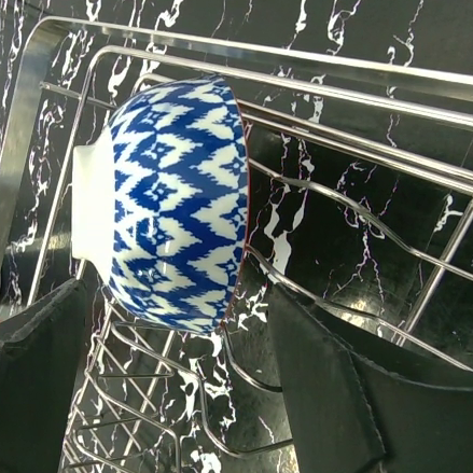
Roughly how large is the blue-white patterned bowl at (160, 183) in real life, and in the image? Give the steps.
Real span ≈ 9.4 cm
Edges: (157, 324), (162, 84)
Span in pixels = √((162 − 157)² + (324 − 84)²) = 240 px
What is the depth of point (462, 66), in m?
0.17
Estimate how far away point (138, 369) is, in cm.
31.1
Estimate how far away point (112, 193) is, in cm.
15.2
